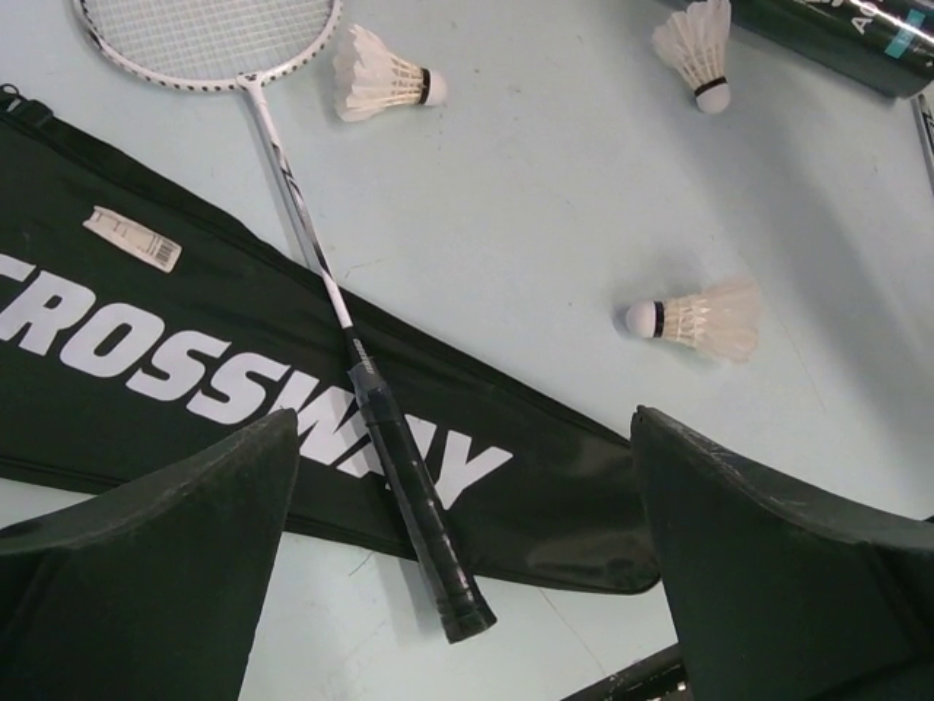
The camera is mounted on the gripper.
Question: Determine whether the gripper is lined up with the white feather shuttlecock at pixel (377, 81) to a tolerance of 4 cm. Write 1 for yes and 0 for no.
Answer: 0

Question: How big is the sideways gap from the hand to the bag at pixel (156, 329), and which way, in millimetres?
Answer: 203 mm to the left.

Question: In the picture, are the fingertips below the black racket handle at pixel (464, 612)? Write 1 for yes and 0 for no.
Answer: 0.

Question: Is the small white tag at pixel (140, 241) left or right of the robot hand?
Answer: Left.

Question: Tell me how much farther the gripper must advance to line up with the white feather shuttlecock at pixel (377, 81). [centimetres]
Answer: 33.2 cm.

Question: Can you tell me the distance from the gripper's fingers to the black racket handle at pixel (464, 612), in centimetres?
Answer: 21.3 cm.

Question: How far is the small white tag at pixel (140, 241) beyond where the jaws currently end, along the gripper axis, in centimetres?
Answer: 21.6 cm.

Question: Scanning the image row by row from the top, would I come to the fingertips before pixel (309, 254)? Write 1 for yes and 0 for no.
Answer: 0.

